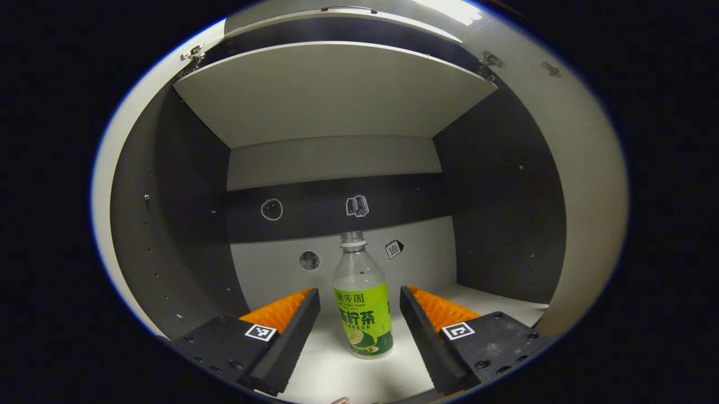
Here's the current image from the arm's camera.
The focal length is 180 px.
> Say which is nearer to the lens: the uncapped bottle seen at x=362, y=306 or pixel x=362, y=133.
The uncapped bottle seen at x=362, y=306 is nearer the lens.
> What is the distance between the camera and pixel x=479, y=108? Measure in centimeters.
It's roughly 24.5 centimeters from the lens.
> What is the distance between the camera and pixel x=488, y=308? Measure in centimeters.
The depth is 22.2 centimeters.
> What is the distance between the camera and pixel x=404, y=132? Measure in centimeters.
Looks like 38.9 centimeters.
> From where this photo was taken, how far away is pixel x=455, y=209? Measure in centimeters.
Its depth is about 38.7 centimeters.
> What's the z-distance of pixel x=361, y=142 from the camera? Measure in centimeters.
I'd estimate 37.5 centimeters.
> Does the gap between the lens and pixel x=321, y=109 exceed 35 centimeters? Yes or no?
No
